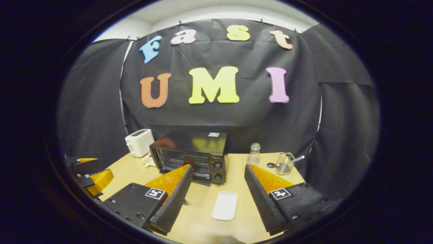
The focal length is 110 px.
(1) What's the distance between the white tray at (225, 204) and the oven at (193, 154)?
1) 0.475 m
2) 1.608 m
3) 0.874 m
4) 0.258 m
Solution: 4
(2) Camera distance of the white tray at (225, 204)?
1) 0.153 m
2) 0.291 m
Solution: 2
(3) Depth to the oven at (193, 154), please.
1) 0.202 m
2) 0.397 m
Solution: 2
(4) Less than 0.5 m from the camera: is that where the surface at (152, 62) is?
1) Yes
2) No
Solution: 2
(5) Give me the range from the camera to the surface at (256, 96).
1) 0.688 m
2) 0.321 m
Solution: 1
